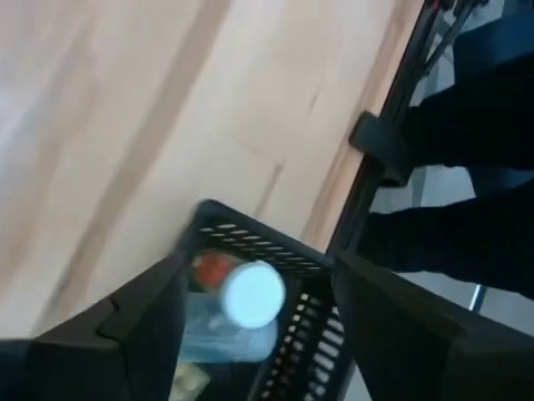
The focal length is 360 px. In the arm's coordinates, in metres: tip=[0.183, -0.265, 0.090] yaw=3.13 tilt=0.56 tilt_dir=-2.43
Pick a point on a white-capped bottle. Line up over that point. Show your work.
White-capped bottle: at (253, 295)
Spot straight below the gripper: (173, 239)
Error right in the picture ≈ 0.019 m
Error up in the picture ≈ -0.021 m
Picture right, in the arm's axes = (cos(yaw), sin(yaw)) = (cos(3.13), sin(3.13)) = (-1.000, 0.012)
Picture up, in the arm's axes = (-sin(yaw), cos(yaw)) = (-0.012, -1.000)
Move = error right × picture right + error up × picture up = 0.019 × (-1.000, 0.012) + (-0.021) × (-0.012, -1.000) = (-0.019, 0.021) m
Goal = tip + move = (0.183, -0.265) + (-0.019, 0.021) = (0.164, -0.244) m
Length of the move = √((-0.019)² + 0.021²) = 0.028 m
Lined up before moving (within 0.02 m)? 0.028 ≥ 0.02, so no
